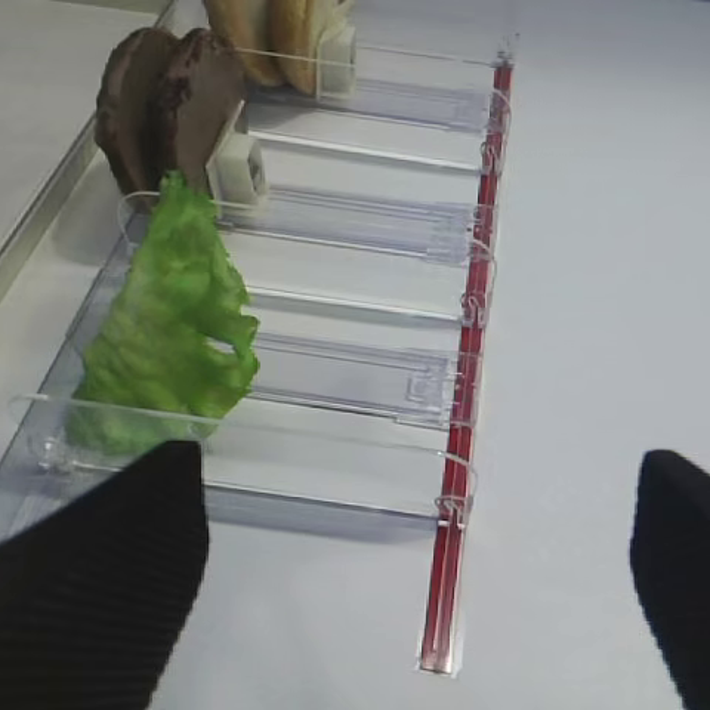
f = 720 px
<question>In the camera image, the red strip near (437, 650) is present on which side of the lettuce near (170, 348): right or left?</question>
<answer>right</answer>
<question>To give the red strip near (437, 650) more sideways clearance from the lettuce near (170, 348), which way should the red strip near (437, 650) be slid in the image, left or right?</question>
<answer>right</answer>
